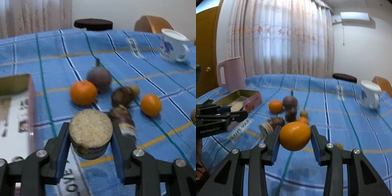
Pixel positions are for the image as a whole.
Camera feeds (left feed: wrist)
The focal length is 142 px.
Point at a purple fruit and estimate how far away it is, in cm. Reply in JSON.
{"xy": [99, 77], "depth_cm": 25.5}
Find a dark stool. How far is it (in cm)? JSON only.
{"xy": [93, 23], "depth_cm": 190.3}
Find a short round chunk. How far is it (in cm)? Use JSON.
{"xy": [91, 129], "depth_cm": 10.2}
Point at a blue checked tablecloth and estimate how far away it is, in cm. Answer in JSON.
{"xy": [175, 141], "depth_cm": 18.0}
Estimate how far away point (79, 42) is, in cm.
42.1
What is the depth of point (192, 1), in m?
1.738
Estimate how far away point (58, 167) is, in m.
0.070
